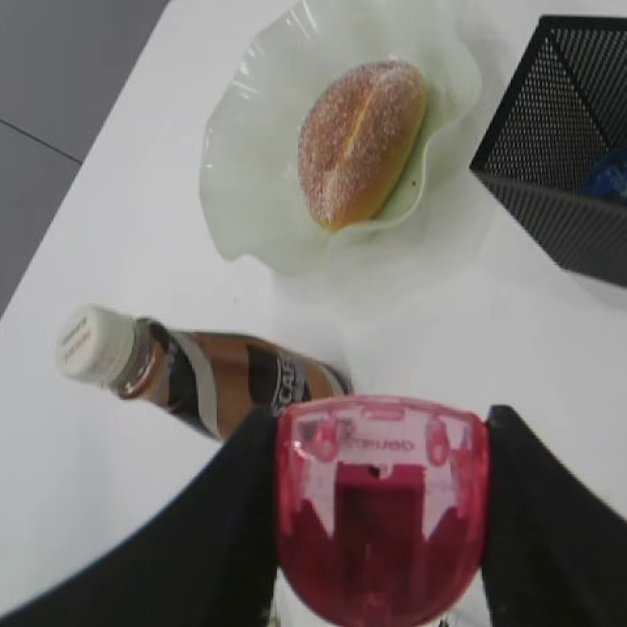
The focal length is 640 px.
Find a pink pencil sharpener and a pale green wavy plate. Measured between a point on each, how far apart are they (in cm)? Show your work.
Pink pencil sharpener: pixel (380, 503), depth ~ 9.9 cm
Pale green wavy plate: pixel (257, 184), depth ~ 46.9 cm
Offset across the image ~ 14.2 cm
Depth offset = 46.9 - 9.9 = 37.0 cm
Straight-line distance = sqrt(offset across the image**2 + depth offset**2) = sqrt(14.2**2 + 37.0**2) = 39.6 cm
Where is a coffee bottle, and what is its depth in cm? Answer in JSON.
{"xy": [209, 372], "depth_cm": 31.2}
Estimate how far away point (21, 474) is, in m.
0.570
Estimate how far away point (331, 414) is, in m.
0.103
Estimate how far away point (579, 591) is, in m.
0.065
